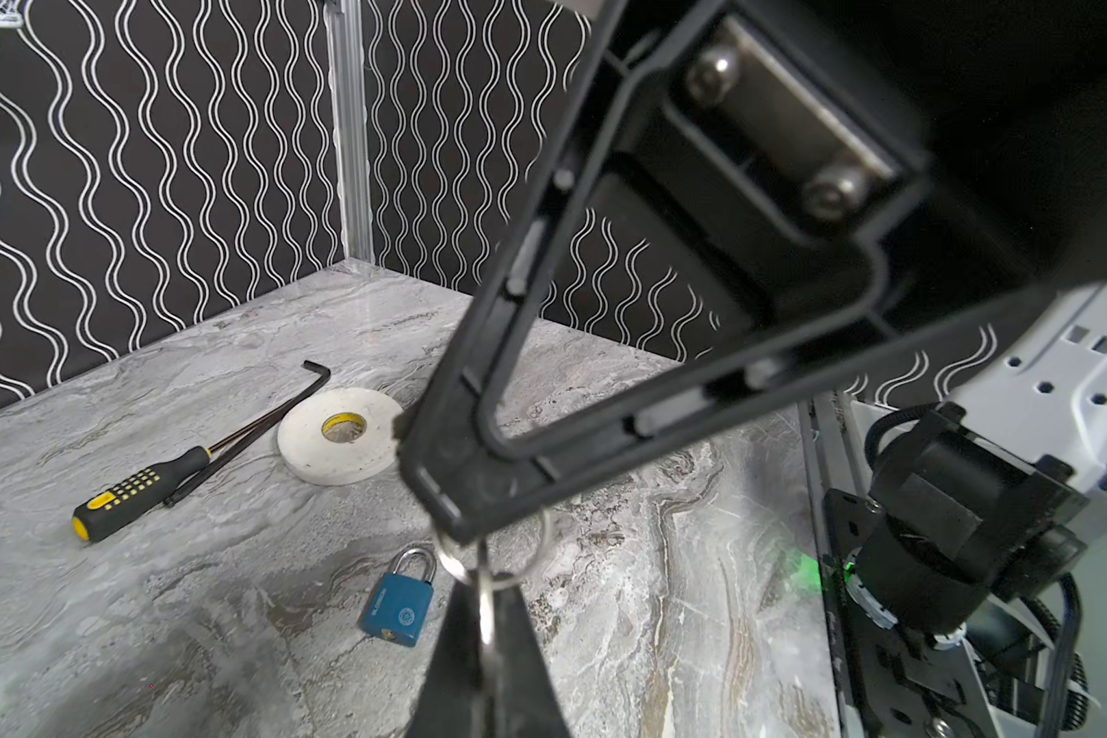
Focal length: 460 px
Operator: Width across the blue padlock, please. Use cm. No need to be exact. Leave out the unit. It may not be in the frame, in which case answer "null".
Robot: 4
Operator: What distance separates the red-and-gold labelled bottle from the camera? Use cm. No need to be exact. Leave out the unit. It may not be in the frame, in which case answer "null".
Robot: null
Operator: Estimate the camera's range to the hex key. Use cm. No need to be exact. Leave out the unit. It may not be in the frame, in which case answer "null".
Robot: 46
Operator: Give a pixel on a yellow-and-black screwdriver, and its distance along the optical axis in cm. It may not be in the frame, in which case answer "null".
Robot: (145, 485), 35 centimeters
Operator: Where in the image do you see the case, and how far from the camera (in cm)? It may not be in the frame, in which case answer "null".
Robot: null
